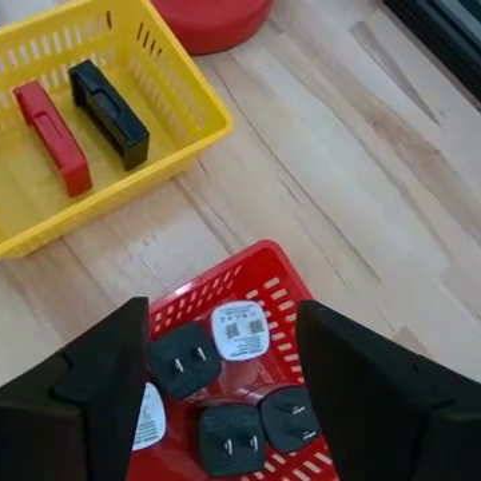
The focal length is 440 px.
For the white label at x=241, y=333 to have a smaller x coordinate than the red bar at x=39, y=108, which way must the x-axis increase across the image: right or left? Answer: Left
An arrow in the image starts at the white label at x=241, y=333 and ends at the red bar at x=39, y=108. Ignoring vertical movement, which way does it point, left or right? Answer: Left
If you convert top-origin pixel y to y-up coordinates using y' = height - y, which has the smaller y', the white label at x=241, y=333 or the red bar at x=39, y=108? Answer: The white label
